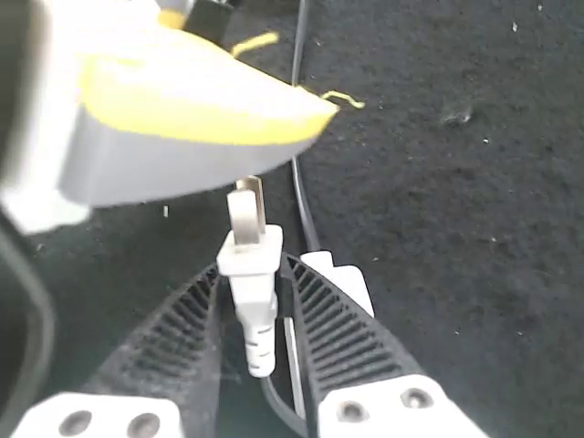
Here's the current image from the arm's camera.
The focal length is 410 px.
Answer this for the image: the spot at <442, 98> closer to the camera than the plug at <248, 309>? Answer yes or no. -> No.
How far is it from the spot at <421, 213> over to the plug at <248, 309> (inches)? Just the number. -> 3.7
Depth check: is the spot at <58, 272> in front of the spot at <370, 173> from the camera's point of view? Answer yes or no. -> Yes.
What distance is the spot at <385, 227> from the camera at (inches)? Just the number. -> 6.6
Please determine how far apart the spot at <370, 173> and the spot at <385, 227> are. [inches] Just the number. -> 0.9
